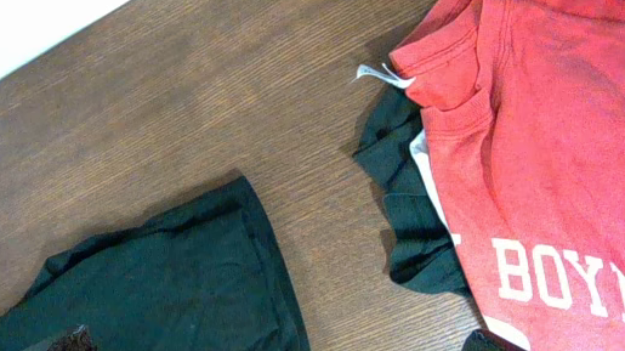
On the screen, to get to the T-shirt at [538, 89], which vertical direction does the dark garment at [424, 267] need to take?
Up
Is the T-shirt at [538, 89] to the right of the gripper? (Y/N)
Y
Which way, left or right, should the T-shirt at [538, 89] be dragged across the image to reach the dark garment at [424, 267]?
Left
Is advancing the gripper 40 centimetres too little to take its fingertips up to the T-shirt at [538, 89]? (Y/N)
N
